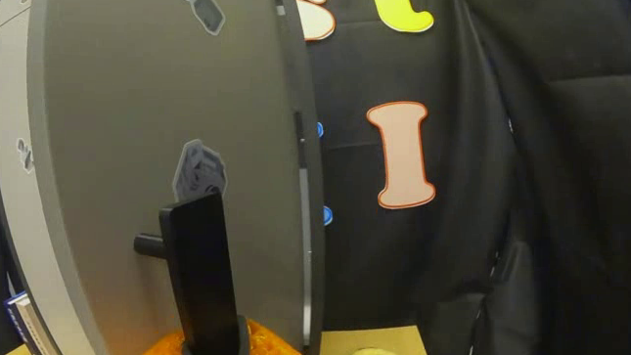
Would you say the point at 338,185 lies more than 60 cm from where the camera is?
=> yes
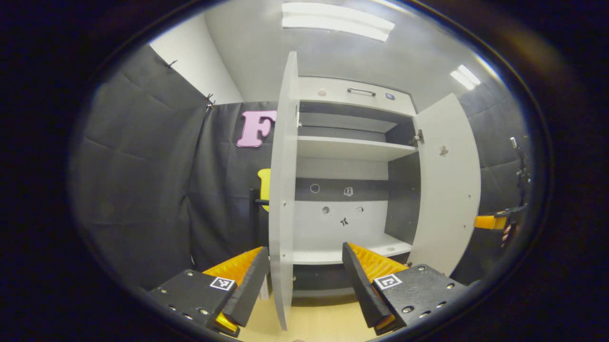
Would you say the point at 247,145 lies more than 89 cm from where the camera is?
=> no
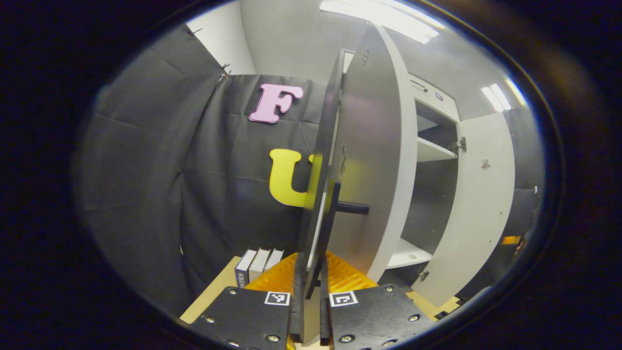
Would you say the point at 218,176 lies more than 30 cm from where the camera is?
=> yes
